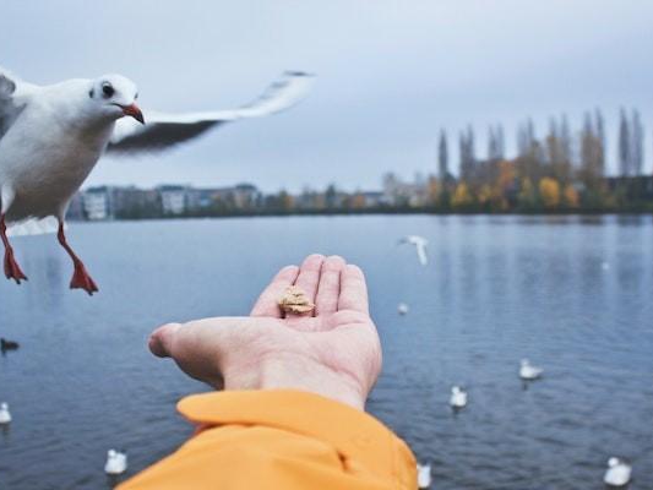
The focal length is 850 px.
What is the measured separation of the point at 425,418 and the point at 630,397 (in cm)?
463

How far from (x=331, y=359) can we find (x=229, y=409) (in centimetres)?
46

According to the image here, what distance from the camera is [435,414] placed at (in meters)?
17.2

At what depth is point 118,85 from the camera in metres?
1.17

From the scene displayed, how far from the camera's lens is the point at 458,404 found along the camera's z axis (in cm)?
1734

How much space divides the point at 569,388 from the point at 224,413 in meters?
18.9

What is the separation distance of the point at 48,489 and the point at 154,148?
1339 cm

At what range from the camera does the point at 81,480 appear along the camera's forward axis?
14.4m

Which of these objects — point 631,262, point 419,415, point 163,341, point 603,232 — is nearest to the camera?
point 163,341

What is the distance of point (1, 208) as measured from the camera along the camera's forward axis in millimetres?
1392

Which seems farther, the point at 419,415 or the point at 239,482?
the point at 419,415

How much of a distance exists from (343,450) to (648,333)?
2466 cm

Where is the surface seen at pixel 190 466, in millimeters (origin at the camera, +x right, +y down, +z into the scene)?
(-150, 243, 940)

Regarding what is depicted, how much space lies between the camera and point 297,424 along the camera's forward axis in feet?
3.50

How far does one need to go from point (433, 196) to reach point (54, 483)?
58965 millimetres

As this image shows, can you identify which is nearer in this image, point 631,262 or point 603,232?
point 631,262

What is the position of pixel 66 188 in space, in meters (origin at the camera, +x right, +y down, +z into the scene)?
(-0.39, -0.09, 1.30)

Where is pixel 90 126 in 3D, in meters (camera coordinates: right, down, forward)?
(-0.34, -0.17, 1.21)

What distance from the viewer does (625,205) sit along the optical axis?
3107 inches

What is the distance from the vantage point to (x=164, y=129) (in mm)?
1696

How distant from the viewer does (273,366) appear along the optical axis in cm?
144

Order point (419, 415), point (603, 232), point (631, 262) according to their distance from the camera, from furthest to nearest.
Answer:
point (603, 232)
point (631, 262)
point (419, 415)

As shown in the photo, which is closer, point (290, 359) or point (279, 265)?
point (290, 359)
